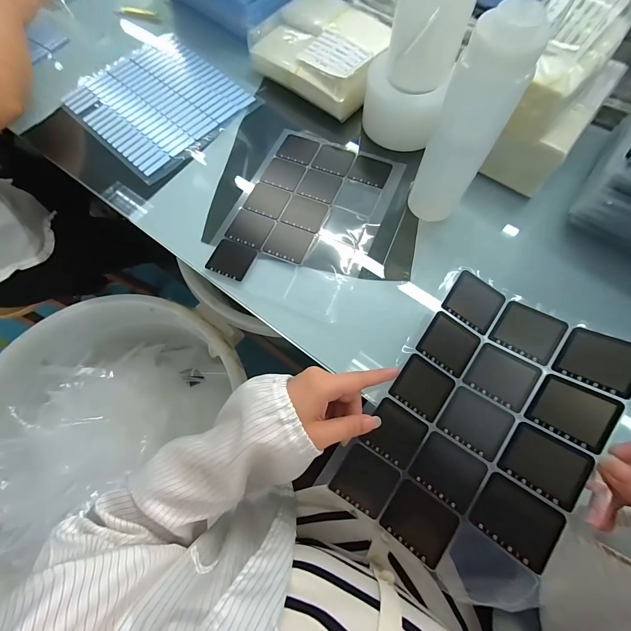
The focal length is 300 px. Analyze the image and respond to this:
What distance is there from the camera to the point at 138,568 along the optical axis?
8.45 inches

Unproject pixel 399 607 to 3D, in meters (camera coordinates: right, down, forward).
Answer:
(0.072, 0.251, 0.256)

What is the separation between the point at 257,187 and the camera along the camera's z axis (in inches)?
17.13

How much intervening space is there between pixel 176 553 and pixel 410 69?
23.19 inches

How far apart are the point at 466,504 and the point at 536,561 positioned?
0.182 ft

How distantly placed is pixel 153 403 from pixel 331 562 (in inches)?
19.62

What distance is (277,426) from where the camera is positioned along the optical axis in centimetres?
24.9

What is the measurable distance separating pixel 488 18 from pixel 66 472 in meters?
0.80

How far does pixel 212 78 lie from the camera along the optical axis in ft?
1.70

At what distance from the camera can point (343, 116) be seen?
1.521 ft

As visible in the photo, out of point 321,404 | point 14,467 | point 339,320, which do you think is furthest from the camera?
point 14,467

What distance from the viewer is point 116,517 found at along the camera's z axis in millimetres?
278

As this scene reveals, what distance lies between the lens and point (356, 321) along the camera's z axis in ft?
1.21

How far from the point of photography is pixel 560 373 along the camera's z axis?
0.28m

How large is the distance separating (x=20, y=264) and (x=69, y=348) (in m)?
0.19

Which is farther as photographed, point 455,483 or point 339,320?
point 339,320

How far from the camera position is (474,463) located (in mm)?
278

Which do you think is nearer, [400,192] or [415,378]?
[415,378]

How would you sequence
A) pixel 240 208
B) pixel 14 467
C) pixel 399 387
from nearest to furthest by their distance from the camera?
pixel 399 387, pixel 240 208, pixel 14 467

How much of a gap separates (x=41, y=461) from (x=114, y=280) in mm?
709

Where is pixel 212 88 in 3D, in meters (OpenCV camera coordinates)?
(-0.176, -0.388, 0.509)

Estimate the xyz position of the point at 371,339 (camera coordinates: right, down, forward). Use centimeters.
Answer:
(6.8, 3.0, 36.2)

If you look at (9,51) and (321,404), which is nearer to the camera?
(321,404)
